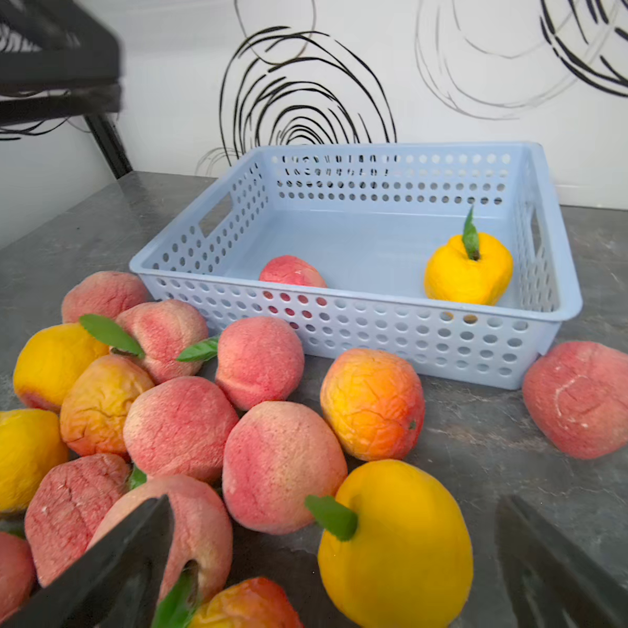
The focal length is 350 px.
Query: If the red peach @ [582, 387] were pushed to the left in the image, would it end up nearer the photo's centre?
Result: yes
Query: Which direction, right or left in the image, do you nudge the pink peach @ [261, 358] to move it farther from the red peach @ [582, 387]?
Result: left
